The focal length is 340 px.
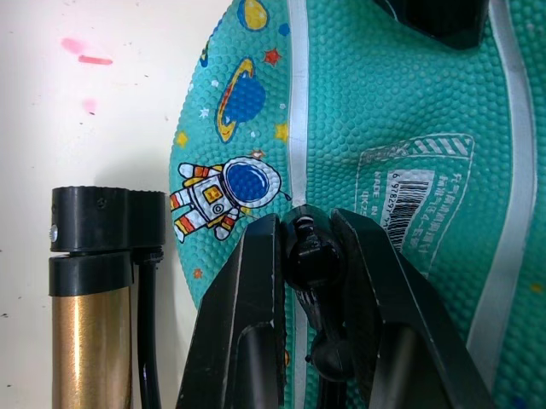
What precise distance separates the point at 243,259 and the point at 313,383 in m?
0.055

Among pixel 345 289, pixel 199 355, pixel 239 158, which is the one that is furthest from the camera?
pixel 239 158

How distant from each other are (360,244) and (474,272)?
29 mm

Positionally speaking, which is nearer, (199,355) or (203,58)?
(199,355)

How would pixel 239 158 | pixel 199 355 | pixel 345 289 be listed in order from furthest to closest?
pixel 239 158 → pixel 345 289 → pixel 199 355

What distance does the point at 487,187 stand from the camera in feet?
0.280

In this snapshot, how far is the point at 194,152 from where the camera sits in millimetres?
113

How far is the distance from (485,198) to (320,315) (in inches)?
2.05

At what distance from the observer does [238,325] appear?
0.197 ft

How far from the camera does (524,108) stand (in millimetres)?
83

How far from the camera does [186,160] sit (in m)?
0.114

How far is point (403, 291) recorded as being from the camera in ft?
0.212

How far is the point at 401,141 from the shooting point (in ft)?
0.337

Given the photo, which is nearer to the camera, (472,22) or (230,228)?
(472,22)

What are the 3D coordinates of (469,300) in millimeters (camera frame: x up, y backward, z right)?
(-23, -77, 46)

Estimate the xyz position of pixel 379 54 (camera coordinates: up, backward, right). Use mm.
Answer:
(44, -101, 32)

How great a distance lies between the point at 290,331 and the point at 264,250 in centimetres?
3.8

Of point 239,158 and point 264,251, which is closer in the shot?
point 264,251

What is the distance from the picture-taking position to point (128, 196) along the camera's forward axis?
0.122 metres

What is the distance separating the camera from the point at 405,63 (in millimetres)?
99

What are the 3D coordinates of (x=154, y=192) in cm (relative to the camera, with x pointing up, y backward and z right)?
(0.3, -13.0, -4.7)

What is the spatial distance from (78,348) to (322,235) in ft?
0.309
